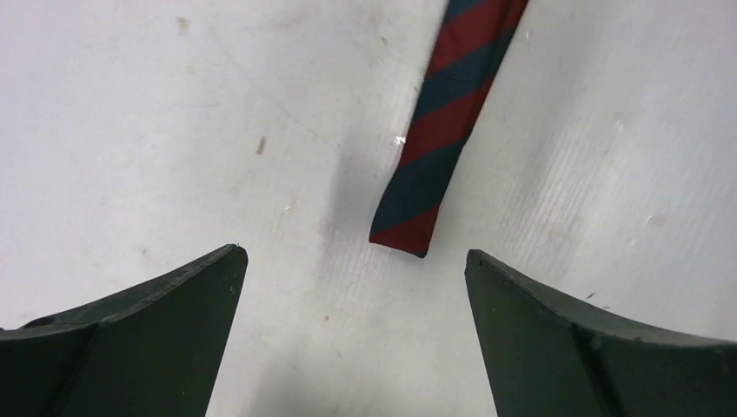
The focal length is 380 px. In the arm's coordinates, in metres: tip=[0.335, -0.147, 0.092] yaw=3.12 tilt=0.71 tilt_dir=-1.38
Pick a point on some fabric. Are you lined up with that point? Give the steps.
Fabric: at (480, 21)
Spot straight below the gripper: (384, 214)
Gap right in the image ≈ 0.051 m
Gap up in the image ≈ 0.107 m
Image right, in the arm's axes = (cos(yaw), sin(yaw)) = (cos(3.12), sin(3.12)) = (-1.000, 0.022)
Image up, in the arm's axes = (-sin(yaw), cos(yaw)) = (-0.022, -1.000)
Move = gap right × image right + gap up × image up = 0.051 × (-1.000, 0.022) + 0.107 × (-0.022, -1.000) = (-0.053, -0.106) m
Goal = tip + move = (0.335, -0.147) + (-0.053, -0.106) = (0.282, -0.253) m
Distance to move = √((-0.053)² + (-0.106)²) = 0.119 m
Lined up (within 0.02 m)? 0.119 ≥ 0.02, so no
